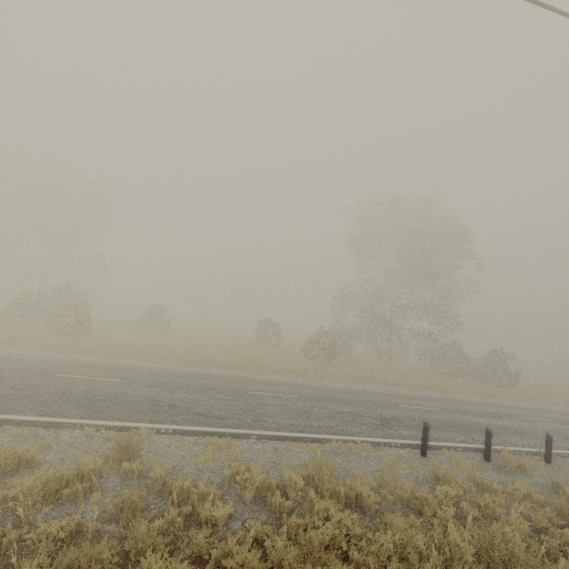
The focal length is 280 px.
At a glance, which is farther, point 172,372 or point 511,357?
point 511,357

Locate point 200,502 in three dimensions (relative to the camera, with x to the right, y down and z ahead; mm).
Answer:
(-1528, 3971, 5176)

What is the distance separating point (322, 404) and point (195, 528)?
8.01m

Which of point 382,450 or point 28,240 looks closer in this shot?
point 382,450

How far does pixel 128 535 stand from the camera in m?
4.34

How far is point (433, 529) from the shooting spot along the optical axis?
215 inches

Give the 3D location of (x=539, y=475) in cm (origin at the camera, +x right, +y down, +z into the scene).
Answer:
(822, 615, 918)

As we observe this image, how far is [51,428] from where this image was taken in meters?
7.43

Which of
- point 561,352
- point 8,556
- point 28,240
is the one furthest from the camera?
point 561,352

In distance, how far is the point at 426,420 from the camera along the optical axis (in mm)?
12344

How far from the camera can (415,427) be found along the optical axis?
445 inches

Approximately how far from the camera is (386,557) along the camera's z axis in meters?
4.80

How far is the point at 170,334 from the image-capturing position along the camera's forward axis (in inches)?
1046

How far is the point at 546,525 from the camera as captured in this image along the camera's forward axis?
21.0 ft

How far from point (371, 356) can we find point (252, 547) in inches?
1228

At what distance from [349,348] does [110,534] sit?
26.8 meters

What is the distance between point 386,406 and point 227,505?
1006 centimetres

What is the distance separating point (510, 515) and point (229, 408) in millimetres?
8050

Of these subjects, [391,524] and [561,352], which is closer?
[391,524]

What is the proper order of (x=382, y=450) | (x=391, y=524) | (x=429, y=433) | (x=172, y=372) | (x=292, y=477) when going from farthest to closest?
(x=172, y=372) → (x=429, y=433) → (x=382, y=450) → (x=292, y=477) → (x=391, y=524)

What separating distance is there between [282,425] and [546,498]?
7086 millimetres
